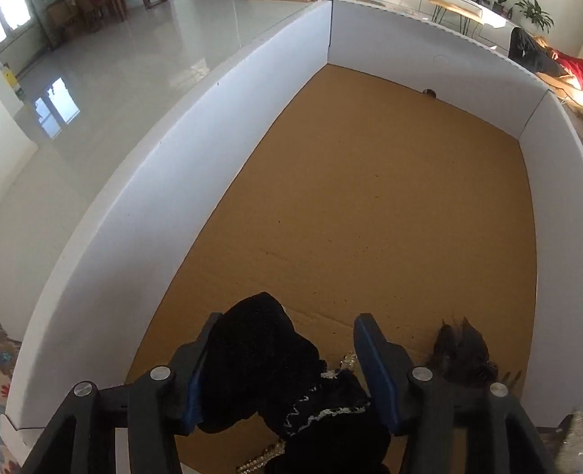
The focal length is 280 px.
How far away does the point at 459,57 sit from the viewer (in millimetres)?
228

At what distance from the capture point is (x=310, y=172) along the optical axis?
235 millimetres

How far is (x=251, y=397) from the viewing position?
0.09 metres

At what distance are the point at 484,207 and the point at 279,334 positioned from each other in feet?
0.76

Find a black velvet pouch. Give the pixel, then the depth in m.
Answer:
(277, 369), 0.097 m

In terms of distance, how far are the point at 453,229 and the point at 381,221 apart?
0.07 metres

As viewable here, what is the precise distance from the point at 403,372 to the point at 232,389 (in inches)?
2.36

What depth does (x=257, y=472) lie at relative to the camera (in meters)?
0.12

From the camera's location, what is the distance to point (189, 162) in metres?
0.17

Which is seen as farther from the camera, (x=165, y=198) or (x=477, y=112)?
(x=477, y=112)

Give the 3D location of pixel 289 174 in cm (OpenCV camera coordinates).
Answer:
(-0.2, -5.4, 23.4)

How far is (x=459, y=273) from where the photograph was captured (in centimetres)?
19.1

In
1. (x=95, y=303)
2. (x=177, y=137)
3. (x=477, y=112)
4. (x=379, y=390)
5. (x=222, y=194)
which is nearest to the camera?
(x=379, y=390)

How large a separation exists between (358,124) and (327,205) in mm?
109

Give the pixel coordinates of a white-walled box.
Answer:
(205, 162)

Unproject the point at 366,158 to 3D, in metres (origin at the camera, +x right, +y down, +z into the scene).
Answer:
(0.069, -0.073, 0.243)

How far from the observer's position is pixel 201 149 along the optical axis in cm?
17.3

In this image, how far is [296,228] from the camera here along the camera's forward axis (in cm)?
21.0
